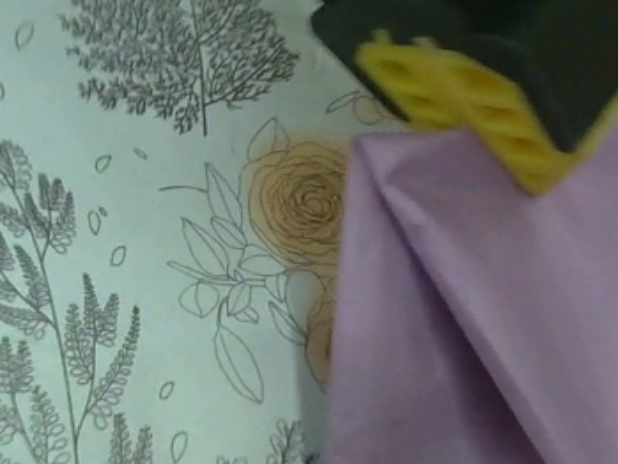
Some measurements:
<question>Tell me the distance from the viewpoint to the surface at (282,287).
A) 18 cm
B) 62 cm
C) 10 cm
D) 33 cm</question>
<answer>A</answer>
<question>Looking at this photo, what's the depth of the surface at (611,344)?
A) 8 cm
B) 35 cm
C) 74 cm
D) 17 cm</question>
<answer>D</answer>
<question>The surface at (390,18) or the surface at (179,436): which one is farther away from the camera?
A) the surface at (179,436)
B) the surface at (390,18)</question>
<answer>A</answer>
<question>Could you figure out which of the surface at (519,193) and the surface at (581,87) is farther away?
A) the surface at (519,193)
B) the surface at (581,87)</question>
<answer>A</answer>
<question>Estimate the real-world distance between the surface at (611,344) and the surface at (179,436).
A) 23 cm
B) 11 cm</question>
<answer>B</answer>
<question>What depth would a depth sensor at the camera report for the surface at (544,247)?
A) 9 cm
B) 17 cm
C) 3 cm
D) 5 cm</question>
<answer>B</answer>
